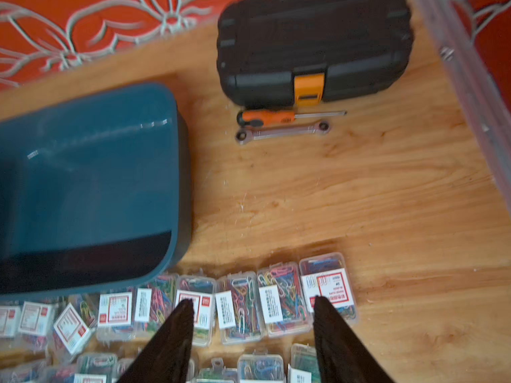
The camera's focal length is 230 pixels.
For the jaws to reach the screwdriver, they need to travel 0.045 metres right, 0.022 metres up and 0.266 metres forward.
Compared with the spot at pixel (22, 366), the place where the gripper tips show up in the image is higher.
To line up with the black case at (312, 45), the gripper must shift right.
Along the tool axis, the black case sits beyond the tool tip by 0.261 metres.
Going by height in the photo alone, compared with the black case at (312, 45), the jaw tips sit lower.
